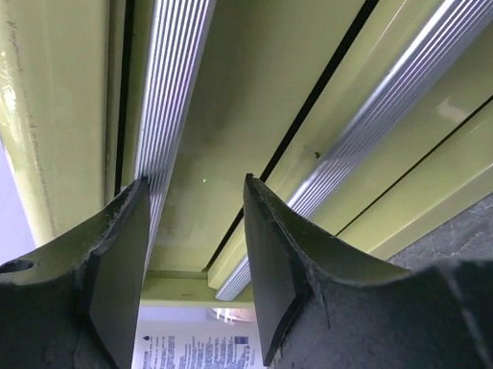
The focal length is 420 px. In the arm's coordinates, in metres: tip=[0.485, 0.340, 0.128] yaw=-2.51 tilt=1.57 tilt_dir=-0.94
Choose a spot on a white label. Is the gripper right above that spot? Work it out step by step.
White label: pixel (176, 345)
Spot straight below the gripper: (195, 186)
Error right in the image: about -0.260 m
Error up in the image: about 0.006 m (as if seen from straight overhead; perspective puts the point's pixel below the landing spot)
Image right, in the arm's axes = (cos(yaw), sin(yaw)) = (cos(-2.51), sin(-2.51)) = (-0.807, -0.590)
Image up, in the arm's axes = (-sin(yaw), cos(yaw)) = (0.590, -0.807)
Move = error right * image right + error up * image up = -0.260 * (-0.807, -0.590) + 0.006 * (0.590, -0.807) = (0.213, 0.149) m
Target = tip + move = (0.485, 0.340) + (0.213, 0.149) = (0.698, 0.489) m
Distance to move = sqrt(0.213^2 + 0.149^2) = 0.260 m
Lined up (within 0.02 m)? 0.260 >= 0.02, so no
